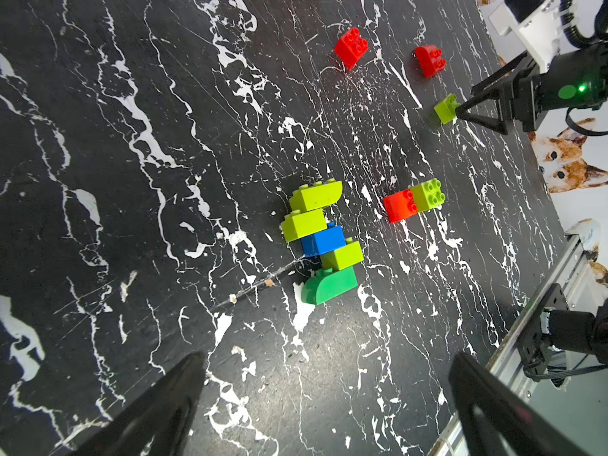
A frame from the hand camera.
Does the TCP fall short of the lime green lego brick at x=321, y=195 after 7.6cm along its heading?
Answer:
yes
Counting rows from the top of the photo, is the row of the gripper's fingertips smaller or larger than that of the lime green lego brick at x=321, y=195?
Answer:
larger
